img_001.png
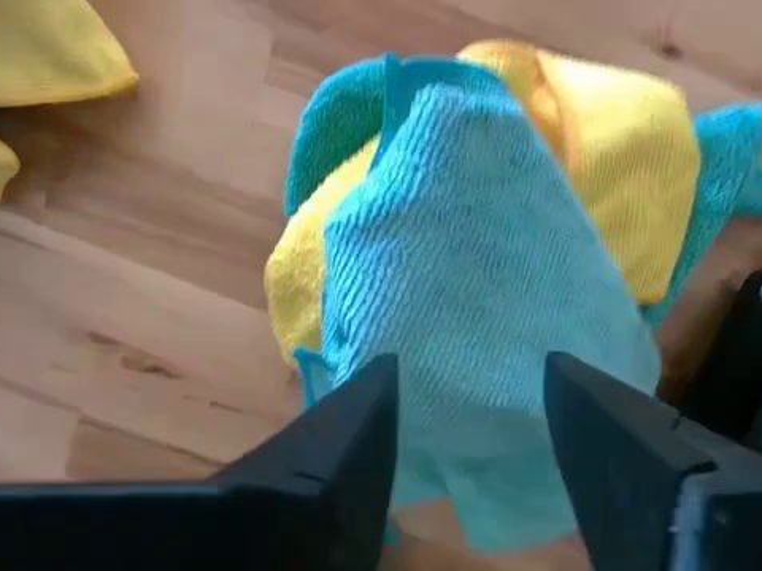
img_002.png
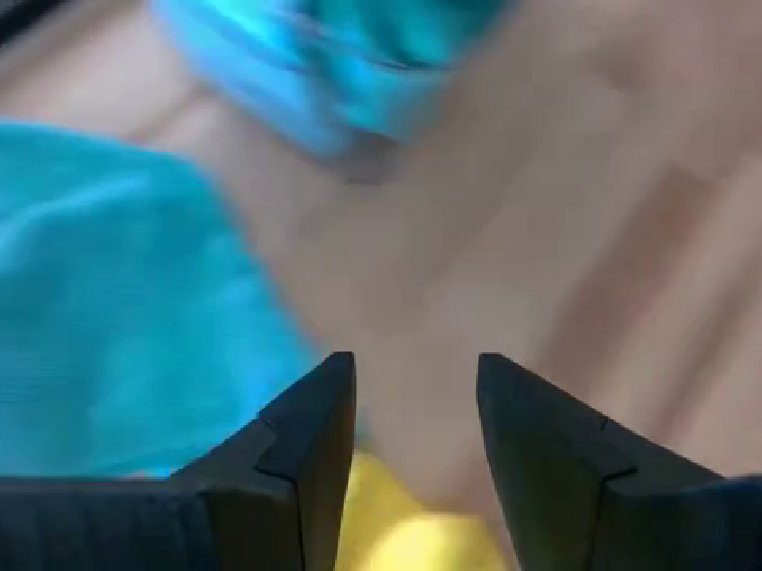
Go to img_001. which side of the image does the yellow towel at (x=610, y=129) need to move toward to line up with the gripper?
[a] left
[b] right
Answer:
a
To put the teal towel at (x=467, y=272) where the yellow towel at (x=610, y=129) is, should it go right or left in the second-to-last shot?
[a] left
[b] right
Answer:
b
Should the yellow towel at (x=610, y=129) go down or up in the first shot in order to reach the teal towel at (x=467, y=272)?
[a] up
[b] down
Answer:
b
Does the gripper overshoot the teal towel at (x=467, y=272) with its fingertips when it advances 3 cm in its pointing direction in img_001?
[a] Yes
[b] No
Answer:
b
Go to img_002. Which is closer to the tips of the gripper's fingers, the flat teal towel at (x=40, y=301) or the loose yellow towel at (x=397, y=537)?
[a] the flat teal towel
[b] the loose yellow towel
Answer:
b
